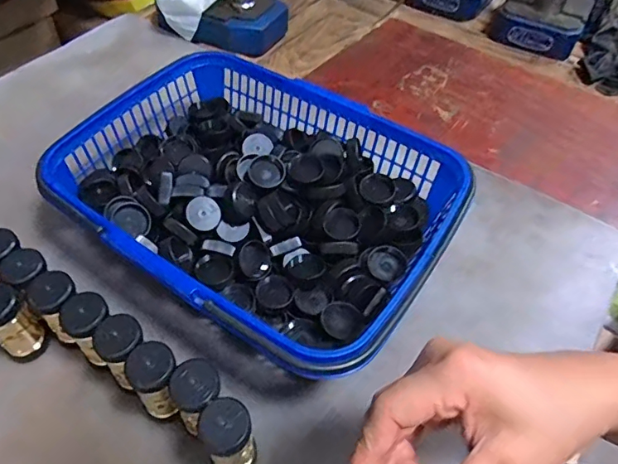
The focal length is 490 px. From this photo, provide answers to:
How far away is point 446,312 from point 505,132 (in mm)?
293

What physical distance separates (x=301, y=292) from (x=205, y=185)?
13.5 cm

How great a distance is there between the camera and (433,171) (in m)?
0.478

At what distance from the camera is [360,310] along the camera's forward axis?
422 millimetres

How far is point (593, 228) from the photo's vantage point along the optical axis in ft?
1.749

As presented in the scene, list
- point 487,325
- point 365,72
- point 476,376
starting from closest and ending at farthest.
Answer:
1. point 476,376
2. point 487,325
3. point 365,72

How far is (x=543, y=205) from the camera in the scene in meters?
0.549

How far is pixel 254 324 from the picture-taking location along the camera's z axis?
1.122 feet

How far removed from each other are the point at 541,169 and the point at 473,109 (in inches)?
4.82

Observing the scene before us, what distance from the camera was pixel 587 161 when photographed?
60.5cm

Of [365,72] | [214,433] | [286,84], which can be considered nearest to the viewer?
[214,433]

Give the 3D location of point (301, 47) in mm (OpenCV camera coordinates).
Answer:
(-12, -293, 758)

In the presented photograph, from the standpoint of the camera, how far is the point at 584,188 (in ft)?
1.892

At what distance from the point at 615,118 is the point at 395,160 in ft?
1.186

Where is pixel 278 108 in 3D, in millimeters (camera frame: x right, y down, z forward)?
(-35, -140, 544)

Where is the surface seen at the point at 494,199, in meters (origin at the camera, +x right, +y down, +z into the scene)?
(0.203, -0.037, 0.550)

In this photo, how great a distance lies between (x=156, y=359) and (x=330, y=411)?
148mm

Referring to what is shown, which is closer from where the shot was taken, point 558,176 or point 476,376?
point 476,376

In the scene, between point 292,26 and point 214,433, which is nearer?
point 214,433

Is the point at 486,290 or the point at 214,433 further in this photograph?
the point at 486,290

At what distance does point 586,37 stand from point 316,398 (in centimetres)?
72.5

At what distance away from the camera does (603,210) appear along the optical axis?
0.560m

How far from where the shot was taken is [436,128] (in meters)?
0.632
